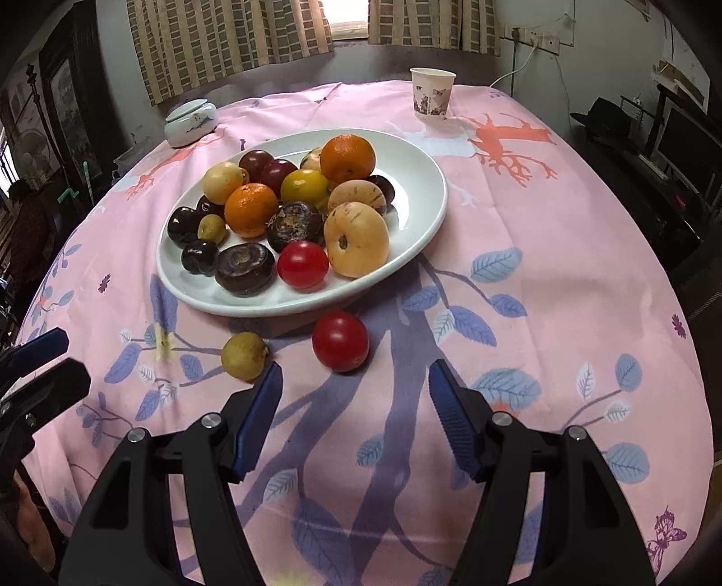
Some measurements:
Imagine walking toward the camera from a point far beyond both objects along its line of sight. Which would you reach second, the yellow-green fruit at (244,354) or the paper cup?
the yellow-green fruit
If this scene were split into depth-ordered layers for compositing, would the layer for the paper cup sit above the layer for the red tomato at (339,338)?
no
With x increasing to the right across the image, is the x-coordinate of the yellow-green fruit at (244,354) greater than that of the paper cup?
no
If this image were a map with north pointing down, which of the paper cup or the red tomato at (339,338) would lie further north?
the red tomato
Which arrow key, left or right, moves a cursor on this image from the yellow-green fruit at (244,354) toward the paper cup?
right
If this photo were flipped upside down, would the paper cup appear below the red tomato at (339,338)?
yes
